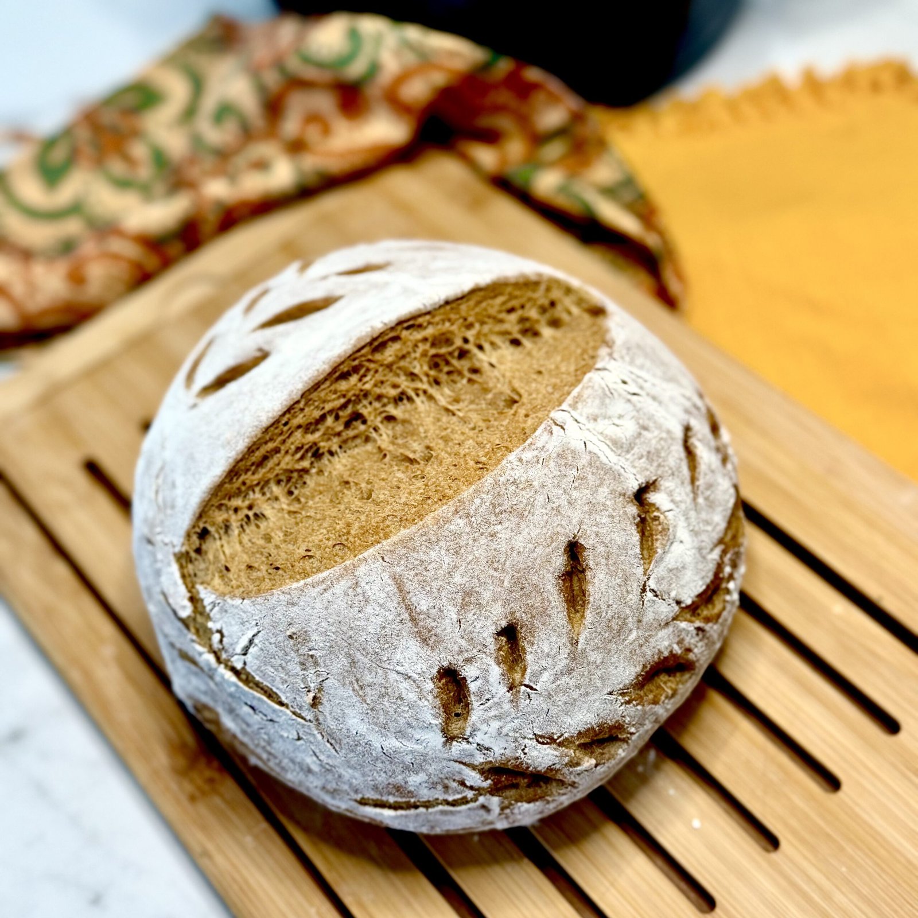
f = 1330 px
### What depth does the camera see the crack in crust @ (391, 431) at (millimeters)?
440

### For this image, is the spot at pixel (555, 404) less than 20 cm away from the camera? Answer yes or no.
No

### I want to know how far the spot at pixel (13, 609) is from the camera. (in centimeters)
52.6

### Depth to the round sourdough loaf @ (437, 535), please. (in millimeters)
411

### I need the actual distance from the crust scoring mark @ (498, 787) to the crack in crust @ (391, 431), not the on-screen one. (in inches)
4.7

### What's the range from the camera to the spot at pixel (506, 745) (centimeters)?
41.9

